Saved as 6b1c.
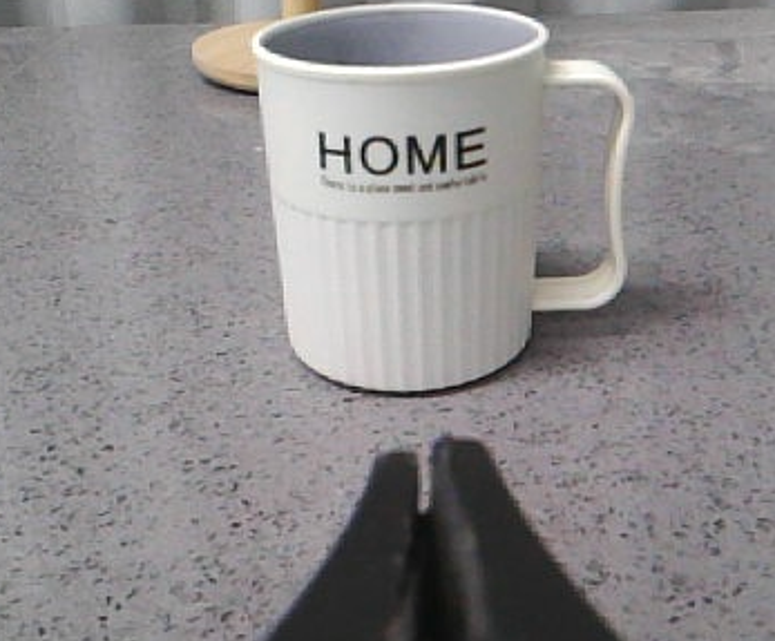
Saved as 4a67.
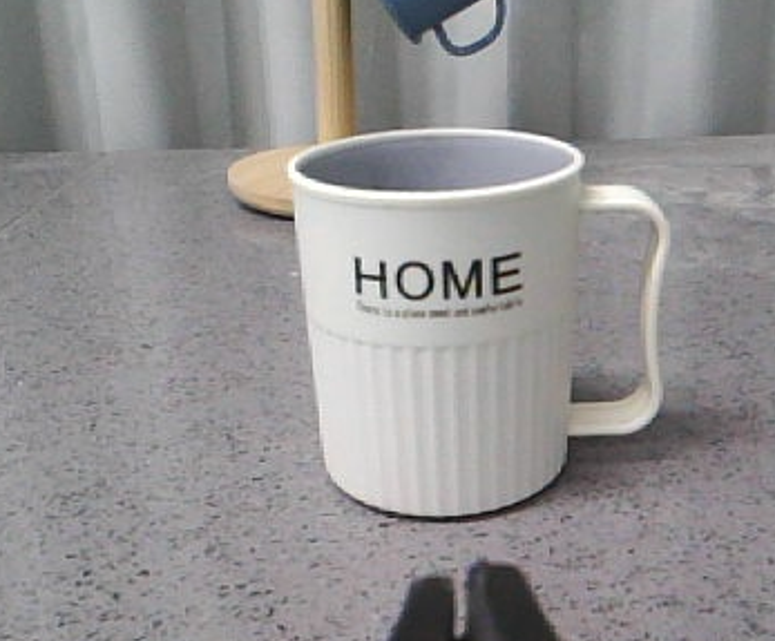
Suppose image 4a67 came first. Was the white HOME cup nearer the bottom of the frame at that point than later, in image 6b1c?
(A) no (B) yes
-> (B) yes
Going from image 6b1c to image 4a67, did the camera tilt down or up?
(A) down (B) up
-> (B) up
